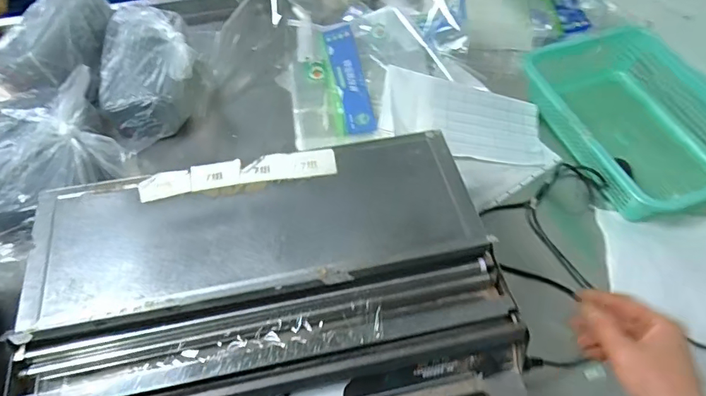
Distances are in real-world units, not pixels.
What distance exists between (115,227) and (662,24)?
1070mm

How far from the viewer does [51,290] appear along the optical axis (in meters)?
0.476

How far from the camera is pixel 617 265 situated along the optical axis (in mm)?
691

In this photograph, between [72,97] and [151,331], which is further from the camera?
[72,97]

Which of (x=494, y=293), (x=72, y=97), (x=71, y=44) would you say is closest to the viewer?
(x=494, y=293)

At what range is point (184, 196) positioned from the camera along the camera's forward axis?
1.769 feet

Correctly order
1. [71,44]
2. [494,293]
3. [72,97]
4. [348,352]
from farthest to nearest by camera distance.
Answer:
[71,44] → [72,97] → [494,293] → [348,352]

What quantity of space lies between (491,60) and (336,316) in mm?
699

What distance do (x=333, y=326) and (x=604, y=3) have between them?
39.07 inches

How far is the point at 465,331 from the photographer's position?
0.451 metres

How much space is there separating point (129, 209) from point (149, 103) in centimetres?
28.6

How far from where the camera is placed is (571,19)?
1015mm

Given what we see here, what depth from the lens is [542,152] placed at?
0.820 meters

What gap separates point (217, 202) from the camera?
0.532 m

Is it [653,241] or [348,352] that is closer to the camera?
[348,352]

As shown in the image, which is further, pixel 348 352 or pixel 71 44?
pixel 71 44

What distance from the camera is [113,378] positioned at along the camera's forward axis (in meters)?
0.433

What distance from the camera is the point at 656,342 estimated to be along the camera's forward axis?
389 mm

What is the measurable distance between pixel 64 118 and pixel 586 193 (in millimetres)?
849

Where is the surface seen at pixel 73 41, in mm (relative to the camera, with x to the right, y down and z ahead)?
(-494, -276, 814)

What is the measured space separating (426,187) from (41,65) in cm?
66.8

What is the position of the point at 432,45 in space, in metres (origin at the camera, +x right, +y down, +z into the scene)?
(0.157, -0.304, 0.912)

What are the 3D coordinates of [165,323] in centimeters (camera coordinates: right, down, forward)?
(-18.9, 12.7, 46.4)
